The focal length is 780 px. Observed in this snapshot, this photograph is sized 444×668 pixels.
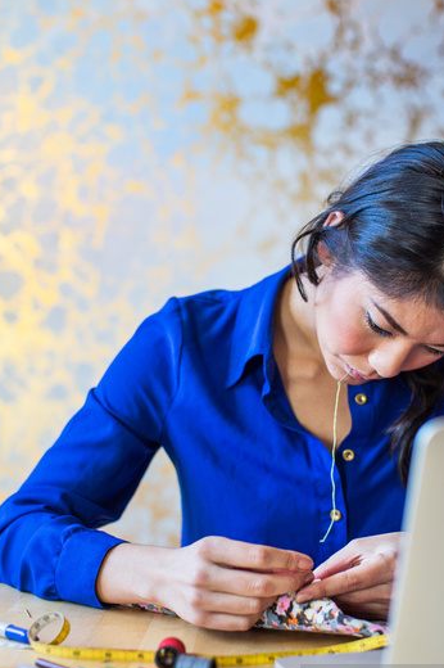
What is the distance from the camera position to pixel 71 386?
3338 mm

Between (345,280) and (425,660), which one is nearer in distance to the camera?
(425,660)

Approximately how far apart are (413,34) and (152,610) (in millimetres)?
2951

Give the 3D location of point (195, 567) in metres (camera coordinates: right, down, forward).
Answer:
(-0.04, 0.33, 1.07)

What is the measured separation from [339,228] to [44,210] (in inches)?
84.7

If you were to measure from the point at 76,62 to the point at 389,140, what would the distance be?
1.39 meters

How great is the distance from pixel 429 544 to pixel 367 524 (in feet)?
3.10

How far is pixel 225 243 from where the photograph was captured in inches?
133

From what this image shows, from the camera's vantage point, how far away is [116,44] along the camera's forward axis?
3.34 metres

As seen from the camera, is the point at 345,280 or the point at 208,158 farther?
the point at 208,158

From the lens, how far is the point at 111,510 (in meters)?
1.58

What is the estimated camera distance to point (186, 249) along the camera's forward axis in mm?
3374

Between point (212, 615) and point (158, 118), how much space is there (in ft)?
8.64

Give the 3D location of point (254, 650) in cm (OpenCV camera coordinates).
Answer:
(5, 44, 107)

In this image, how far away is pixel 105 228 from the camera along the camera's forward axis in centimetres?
334

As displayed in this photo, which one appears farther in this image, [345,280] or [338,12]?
[338,12]

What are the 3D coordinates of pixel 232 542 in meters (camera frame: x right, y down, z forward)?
(0.02, 0.29, 1.07)

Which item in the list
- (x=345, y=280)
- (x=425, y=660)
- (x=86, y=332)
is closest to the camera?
(x=425, y=660)

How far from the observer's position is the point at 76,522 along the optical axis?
135 cm

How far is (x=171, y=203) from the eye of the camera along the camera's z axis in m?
3.37

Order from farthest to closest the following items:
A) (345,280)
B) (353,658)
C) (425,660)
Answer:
1. (345,280)
2. (353,658)
3. (425,660)

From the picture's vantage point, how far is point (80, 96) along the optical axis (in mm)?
3342

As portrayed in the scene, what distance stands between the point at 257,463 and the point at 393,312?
464 millimetres
